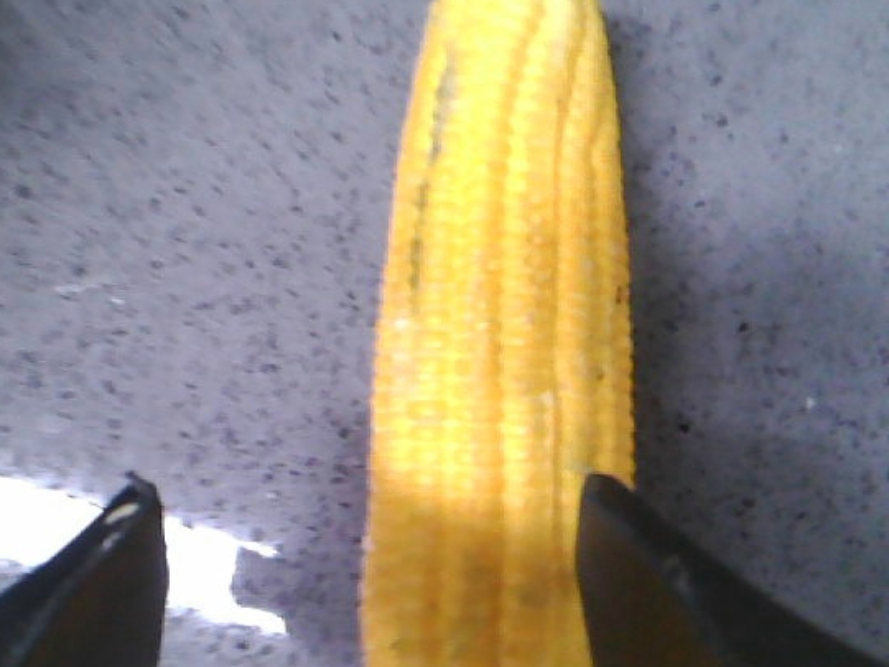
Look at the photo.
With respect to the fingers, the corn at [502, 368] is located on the right.
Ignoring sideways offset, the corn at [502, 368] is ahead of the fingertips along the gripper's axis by 3.1 cm.
